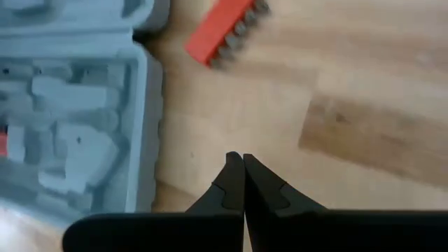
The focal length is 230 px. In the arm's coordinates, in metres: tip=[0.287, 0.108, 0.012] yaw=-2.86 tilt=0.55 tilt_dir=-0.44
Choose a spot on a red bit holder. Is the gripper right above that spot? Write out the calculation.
Red bit holder: pixel (228, 31)
Where the gripper would land: (257, 159)
Gap right in the picture ≈ -0.014 m
Gap up in the picture ≈ 0.071 m
Picture right, in the arm's axes = (cos(yaw), sin(yaw)) = (cos(-2.86), sin(-2.86)) = (-0.961, -0.278)
Picture up, in the arm's axes = (-sin(yaw), cos(yaw)) = (0.278, -0.961)
Move = gap right × picture right + gap up × picture up = -0.014 × (-0.961, -0.278) + 0.071 × (0.278, -0.961) = (0.033, -0.064) m
Target = tip + move = (0.287, 0.108) + (0.033, -0.064) = (0.320, 0.044) m
Length of the move = √(0.033² + (-0.064)²) = 0.072 m
Lined up (within 0.02 m)? 0.072 ≥ 0.02, so no
